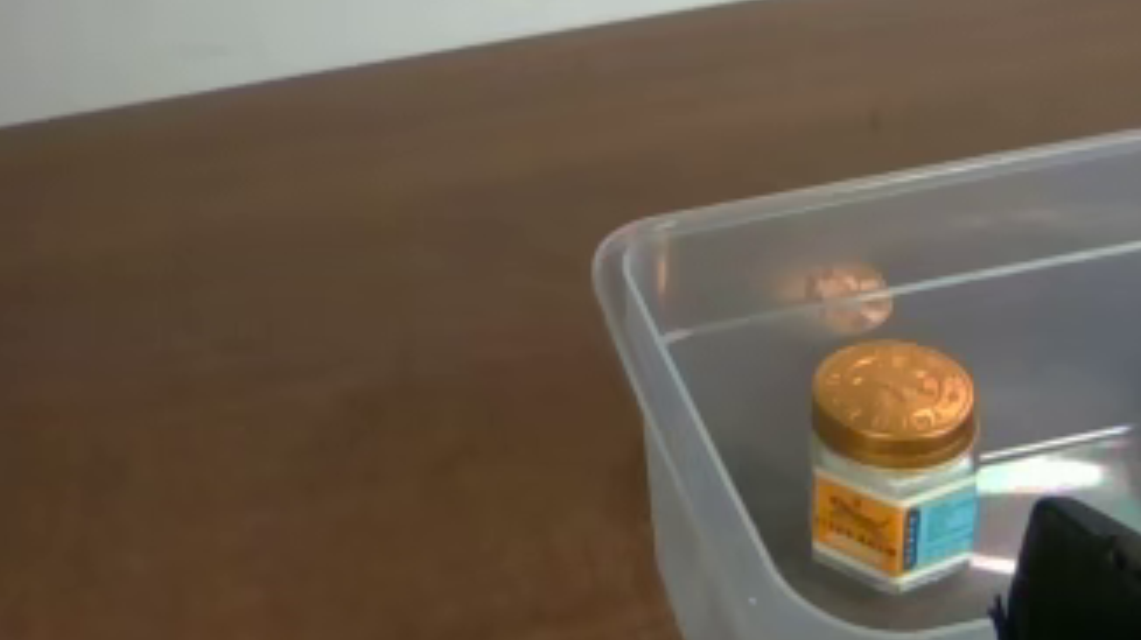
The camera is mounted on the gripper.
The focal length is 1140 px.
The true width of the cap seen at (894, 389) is 3.8 cm.
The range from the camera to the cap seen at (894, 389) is 28.2 cm.
